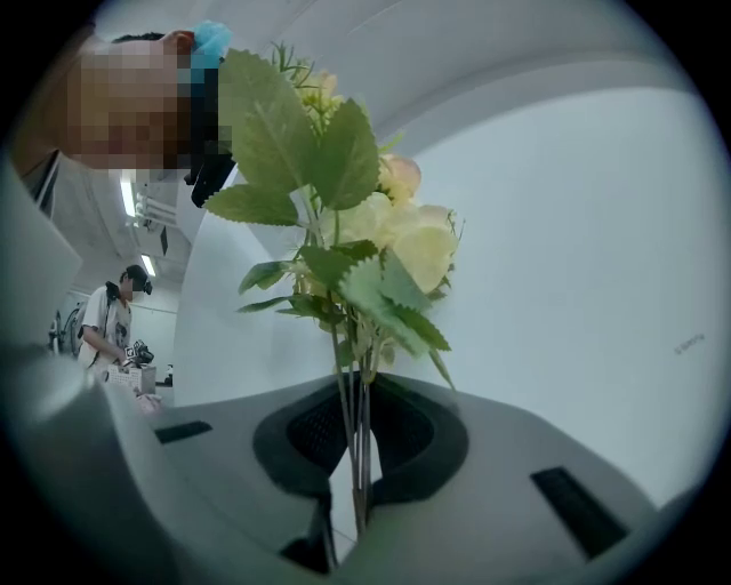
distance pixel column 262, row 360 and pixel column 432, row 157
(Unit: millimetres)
468 millimetres
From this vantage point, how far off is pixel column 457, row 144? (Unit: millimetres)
168 millimetres
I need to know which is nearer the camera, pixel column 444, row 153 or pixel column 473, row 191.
pixel column 473, row 191
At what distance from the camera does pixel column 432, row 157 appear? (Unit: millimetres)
188 millimetres
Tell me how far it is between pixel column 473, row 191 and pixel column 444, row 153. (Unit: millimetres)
78 millimetres
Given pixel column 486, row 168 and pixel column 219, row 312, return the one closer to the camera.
pixel column 486, row 168
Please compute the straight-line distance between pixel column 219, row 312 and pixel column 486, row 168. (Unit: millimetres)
478 millimetres
